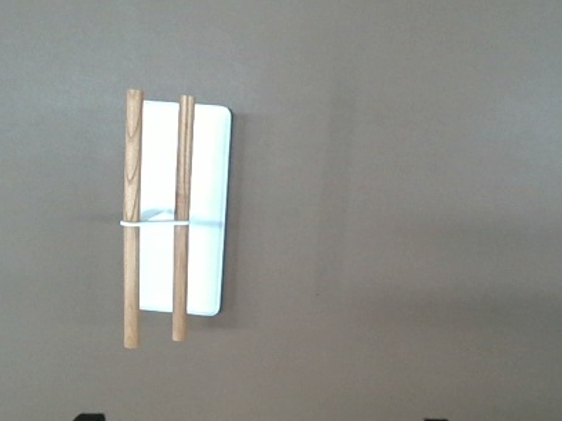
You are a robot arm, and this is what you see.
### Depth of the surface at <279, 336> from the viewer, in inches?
The surface at <279, 336> sits about 24.7 in away.

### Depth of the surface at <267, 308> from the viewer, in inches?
The surface at <267, 308> sits about 24.7 in away.

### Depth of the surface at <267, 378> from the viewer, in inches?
The surface at <267, 378> sits about 25.0 in away.

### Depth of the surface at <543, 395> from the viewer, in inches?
The surface at <543, 395> sits about 24.0 in away.

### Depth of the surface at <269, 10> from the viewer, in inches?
The surface at <269, 10> sits about 23.5 in away.

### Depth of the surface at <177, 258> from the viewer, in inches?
The surface at <177, 258> sits about 20.7 in away.

